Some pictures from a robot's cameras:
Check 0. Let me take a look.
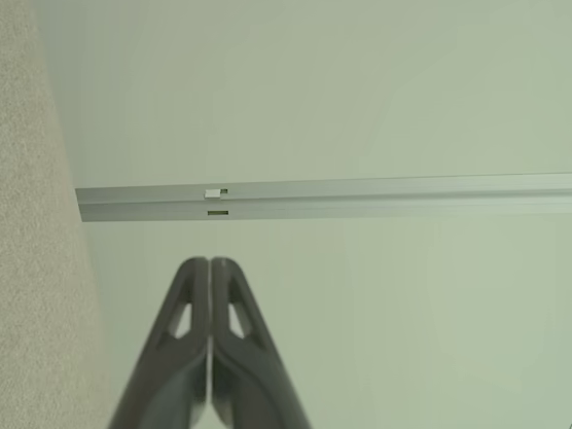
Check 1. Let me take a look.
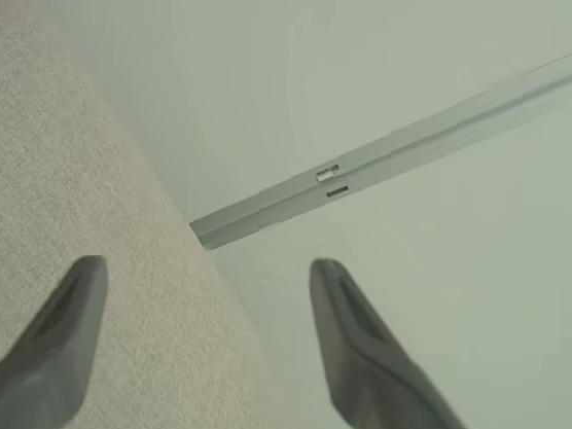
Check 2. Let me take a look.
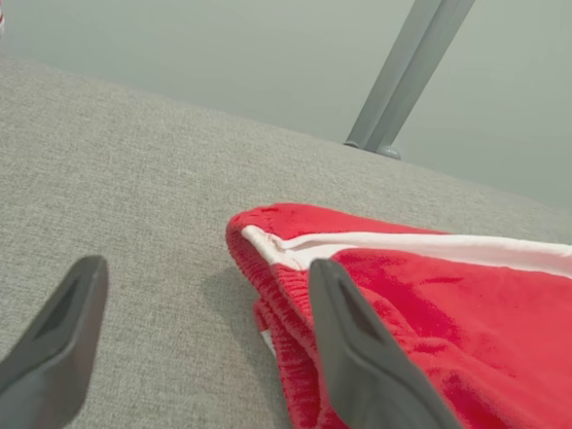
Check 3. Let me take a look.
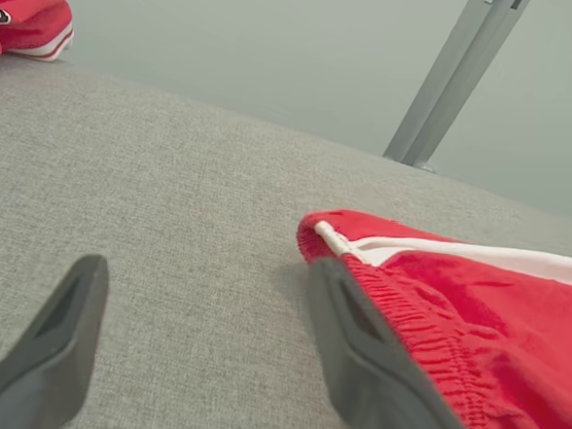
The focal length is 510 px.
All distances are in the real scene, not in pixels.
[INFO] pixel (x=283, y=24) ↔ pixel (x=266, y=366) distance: 0.548 m
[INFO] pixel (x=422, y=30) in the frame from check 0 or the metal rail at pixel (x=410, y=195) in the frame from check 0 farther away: the metal rail at pixel (x=410, y=195) in the frame from check 0
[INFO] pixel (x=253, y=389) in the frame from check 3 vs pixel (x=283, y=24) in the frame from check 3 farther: pixel (x=283, y=24) in the frame from check 3
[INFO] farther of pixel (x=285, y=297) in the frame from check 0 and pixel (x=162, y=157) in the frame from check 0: pixel (x=285, y=297) in the frame from check 0
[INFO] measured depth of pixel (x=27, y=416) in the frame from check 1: 0.064 m
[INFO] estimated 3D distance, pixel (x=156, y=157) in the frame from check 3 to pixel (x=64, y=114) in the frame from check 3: 0.069 m
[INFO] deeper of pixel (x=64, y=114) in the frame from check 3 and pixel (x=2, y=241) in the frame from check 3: pixel (x=64, y=114) in the frame from check 3
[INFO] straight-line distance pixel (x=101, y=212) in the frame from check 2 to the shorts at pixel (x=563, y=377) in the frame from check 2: 0.202 m
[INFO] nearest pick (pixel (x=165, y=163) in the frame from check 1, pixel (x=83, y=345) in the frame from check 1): pixel (x=83, y=345) in the frame from check 1
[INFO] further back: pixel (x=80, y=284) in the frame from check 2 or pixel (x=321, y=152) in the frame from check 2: pixel (x=321, y=152) in the frame from check 2
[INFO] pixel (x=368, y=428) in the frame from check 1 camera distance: 0.080 m
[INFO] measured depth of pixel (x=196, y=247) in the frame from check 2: 0.232 m
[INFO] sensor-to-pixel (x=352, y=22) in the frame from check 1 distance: 0.705 m
